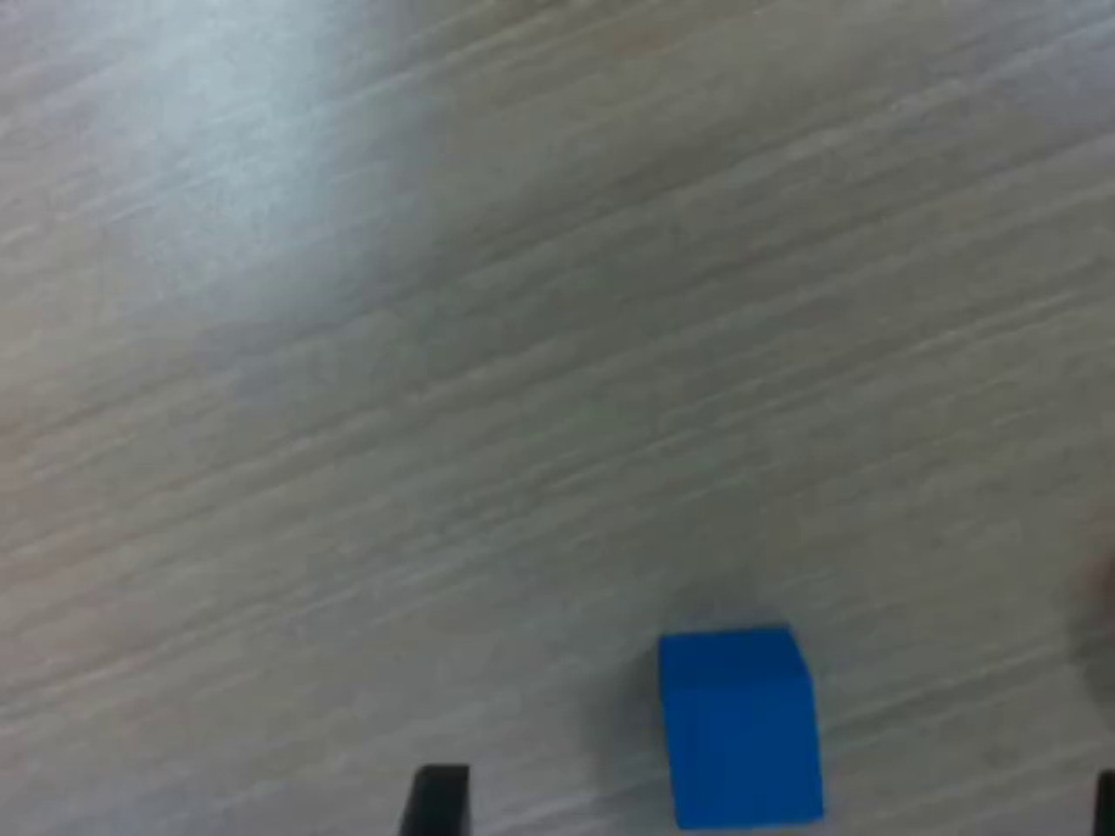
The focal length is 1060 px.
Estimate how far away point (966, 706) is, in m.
0.204
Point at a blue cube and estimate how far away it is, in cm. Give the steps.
Location: (737, 688)
Edge pixels: (666, 735), (815, 722)
Apparent size = sqrt((815 - 666)^2 + (735 - 722)^2) = 150 px
Physical size: about 2.5 cm
Distance from the camera = focal length * physical size / apparent size = 1060 * 2.5 / 150 = 17.7 cm
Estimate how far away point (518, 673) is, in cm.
20.7
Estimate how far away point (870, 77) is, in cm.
18.8
